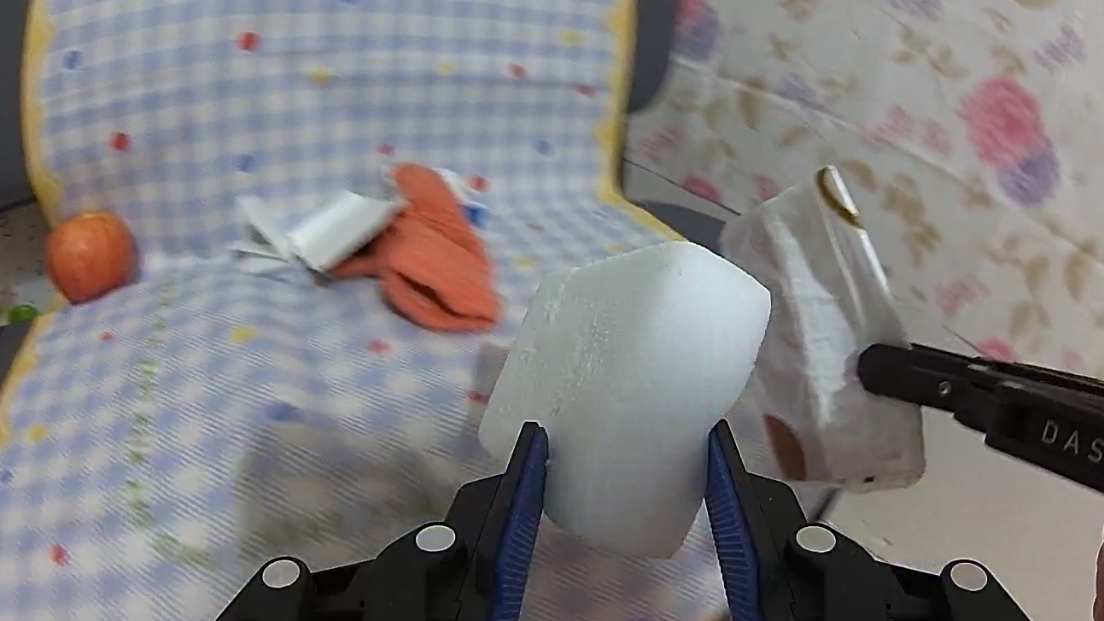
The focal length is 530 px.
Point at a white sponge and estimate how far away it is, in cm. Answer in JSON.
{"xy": [639, 348], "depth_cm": 11.5}
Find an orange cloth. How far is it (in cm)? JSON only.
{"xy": [429, 260], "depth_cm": 28.1}
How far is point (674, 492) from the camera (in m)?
0.114
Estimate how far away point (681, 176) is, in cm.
79.7
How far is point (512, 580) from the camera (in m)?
0.075
